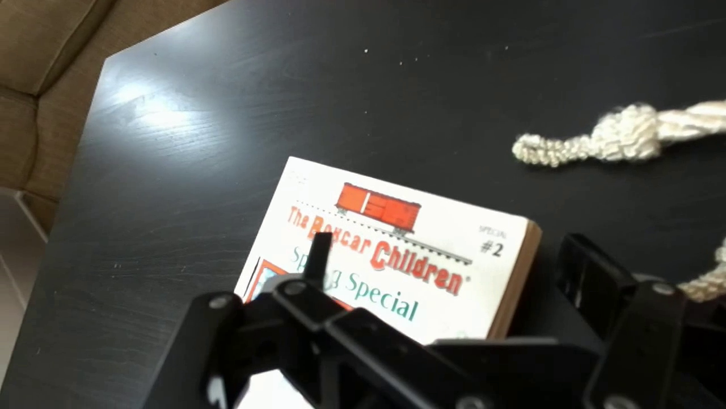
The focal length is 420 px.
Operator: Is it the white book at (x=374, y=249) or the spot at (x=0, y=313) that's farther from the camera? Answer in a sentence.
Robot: Of the white book at (x=374, y=249) and the spot at (x=0, y=313), the one with the larger depth is the spot at (x=0, y=313).
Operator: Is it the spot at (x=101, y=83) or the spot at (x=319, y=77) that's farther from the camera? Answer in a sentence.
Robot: Of the spot at (x=101, y=83) and the spot at (x=319, y=77), the one with the larger depth is the spot at (x=101, y=83).
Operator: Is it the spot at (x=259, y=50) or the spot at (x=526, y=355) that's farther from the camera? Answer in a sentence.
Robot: Of the spot at (x=259, y=50) and the spot at (x=526, y=355), the one with the larger depth is the spot at (x=259, y=50).
